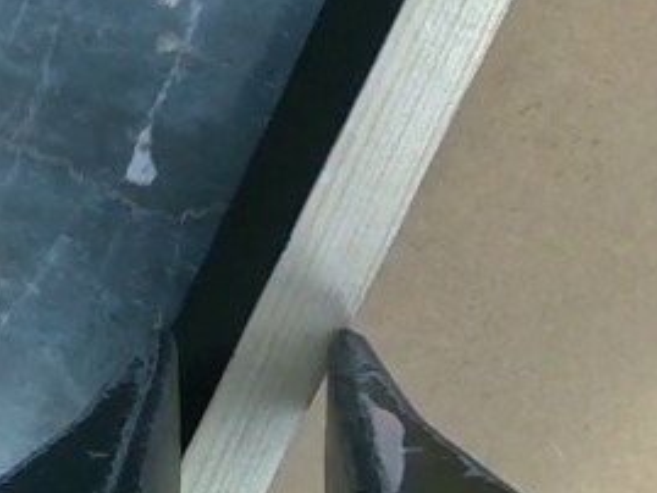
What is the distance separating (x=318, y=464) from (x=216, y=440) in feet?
0.077

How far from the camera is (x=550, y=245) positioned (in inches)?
6.94

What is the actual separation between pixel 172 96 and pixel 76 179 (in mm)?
18

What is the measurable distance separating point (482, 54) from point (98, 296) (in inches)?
2.62

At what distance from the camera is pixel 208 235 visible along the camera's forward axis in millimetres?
157

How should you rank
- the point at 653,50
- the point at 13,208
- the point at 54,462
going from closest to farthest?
the point at 54,462 < the point at 13,208 < the point at 653,50

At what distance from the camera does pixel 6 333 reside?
14.8 centimetres

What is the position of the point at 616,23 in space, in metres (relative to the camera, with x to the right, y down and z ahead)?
(0.045, -0.035, 0.166)

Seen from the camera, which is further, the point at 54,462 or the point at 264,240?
the point at 264,240

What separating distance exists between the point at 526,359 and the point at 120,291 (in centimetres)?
7.1

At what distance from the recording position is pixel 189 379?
0.156 metres

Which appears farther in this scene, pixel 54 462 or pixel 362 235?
pixel 362 235

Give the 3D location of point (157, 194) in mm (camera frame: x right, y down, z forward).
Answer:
(-25, -8, 151)

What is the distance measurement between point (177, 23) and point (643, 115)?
0.079 meters

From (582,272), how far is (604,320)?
0.040ft

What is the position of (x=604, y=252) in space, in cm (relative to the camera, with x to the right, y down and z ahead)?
(4.6, 0.1, 18.2)

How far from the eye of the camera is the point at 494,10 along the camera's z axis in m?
0.150

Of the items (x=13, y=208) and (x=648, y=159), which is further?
(x=648, y=159)

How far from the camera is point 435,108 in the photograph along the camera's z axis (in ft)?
0.497

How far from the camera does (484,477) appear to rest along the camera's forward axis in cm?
9.5

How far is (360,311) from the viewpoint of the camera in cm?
16.4

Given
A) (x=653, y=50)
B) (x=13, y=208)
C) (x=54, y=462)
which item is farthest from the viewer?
(x=653, y=50)

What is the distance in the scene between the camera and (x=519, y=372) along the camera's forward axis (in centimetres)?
18.3
